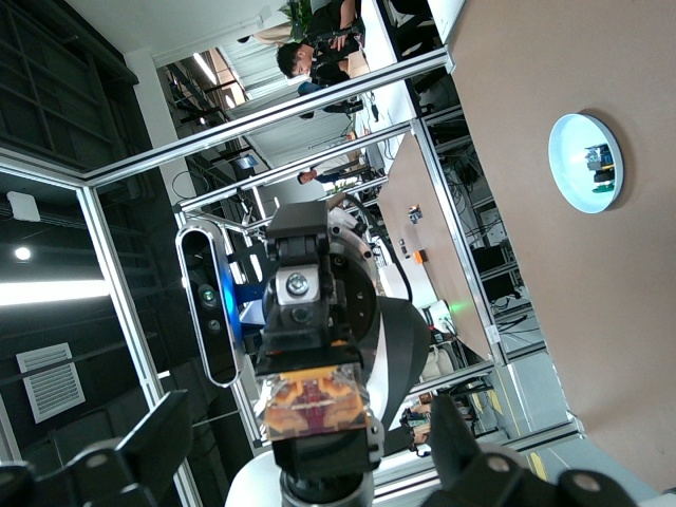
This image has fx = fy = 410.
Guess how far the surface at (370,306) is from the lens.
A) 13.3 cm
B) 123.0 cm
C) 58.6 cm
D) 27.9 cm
D)
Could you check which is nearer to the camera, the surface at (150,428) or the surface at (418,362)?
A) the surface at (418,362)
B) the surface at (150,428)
B)
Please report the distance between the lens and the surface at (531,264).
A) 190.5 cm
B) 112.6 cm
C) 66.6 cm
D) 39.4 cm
B)
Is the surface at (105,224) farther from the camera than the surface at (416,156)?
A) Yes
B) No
B)
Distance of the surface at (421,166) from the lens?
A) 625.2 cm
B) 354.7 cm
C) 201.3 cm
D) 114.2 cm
C)
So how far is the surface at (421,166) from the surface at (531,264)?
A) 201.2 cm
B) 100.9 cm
B)
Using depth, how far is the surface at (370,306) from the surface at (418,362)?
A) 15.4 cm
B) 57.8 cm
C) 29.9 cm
A)
